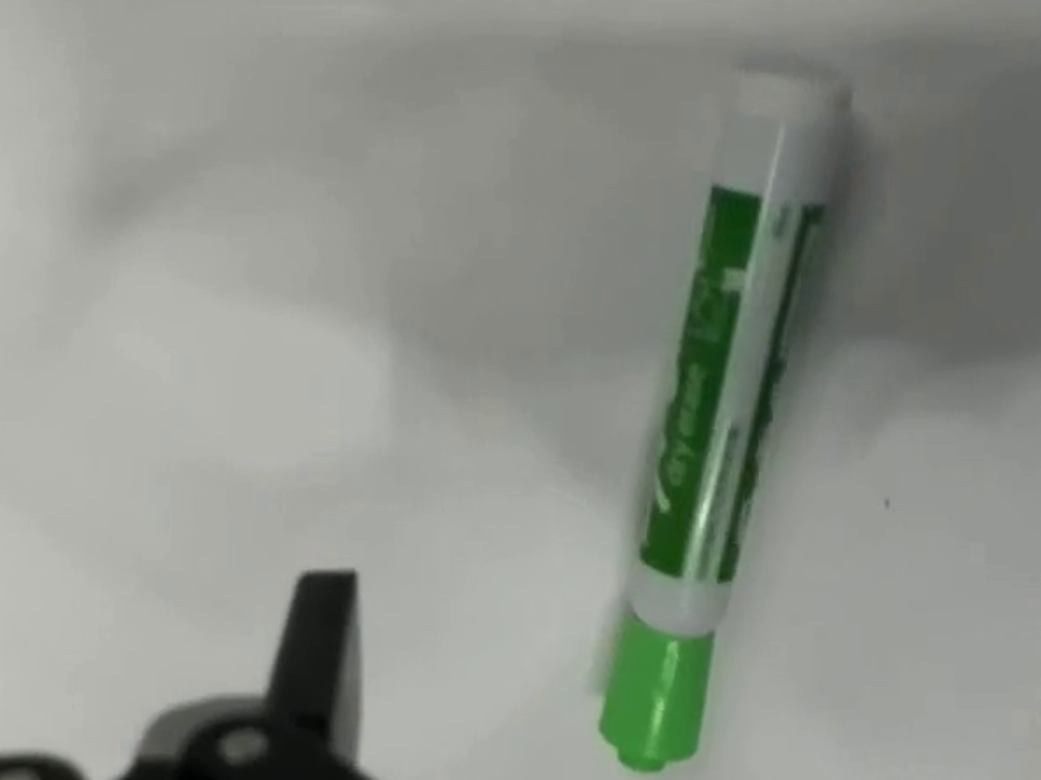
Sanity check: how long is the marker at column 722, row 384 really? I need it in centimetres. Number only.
12.4
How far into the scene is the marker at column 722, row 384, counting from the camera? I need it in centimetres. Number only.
21.4
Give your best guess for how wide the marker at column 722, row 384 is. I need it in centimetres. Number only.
1.8
